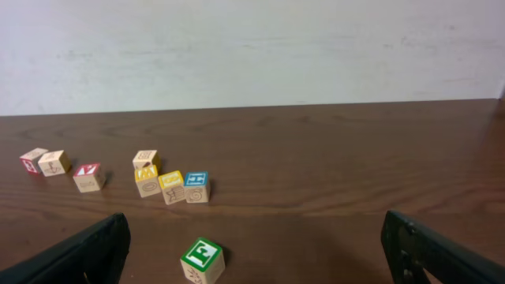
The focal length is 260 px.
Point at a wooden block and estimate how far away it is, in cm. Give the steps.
Pixel: (170, 180)
Endpoints: (168, 174), (177, 201)
Apparent span = √((177 − 168)² + (201 − 174)²) = 28 px
Actual span ≈ 4.0 cm
Depth = focal length × actual span / apparent span = 260 × 4.0 / 28 = 37.1 cm
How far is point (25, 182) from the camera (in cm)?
40.4
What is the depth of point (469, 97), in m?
0.576
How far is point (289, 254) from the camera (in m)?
0.272
